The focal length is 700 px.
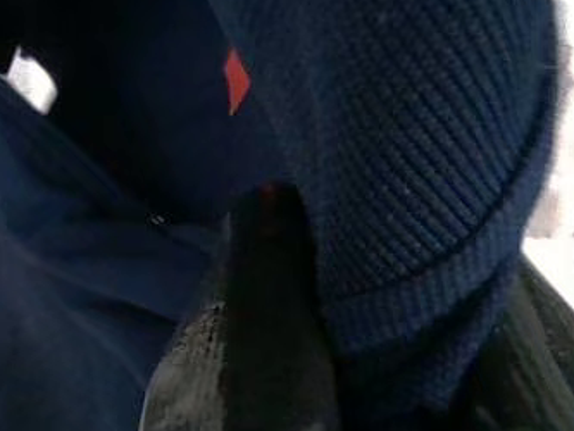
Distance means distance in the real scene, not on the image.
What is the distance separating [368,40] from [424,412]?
1.29 inches

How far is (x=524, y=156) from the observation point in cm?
5.9

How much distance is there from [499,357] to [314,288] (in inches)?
0.65

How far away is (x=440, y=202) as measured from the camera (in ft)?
0.194

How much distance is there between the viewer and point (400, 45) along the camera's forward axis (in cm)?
5.6

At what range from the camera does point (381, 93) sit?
57mm

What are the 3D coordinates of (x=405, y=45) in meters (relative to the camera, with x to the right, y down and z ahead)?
(0.009, -0.014, 0.056)

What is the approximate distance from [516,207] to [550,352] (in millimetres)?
13

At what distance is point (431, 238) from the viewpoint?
0.060 m

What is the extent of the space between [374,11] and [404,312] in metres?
0.026

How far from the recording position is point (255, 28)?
0.066 metres

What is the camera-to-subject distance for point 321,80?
2.40 inches

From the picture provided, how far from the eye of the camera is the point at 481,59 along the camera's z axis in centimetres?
5.6

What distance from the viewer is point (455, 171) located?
0.058 meters

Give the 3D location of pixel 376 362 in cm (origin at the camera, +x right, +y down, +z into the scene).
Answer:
(0.8, 1.3, 6.3)

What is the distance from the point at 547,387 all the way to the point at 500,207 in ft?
0.049

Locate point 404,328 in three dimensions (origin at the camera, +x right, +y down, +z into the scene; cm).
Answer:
(1.0, 1.0, 6.2)
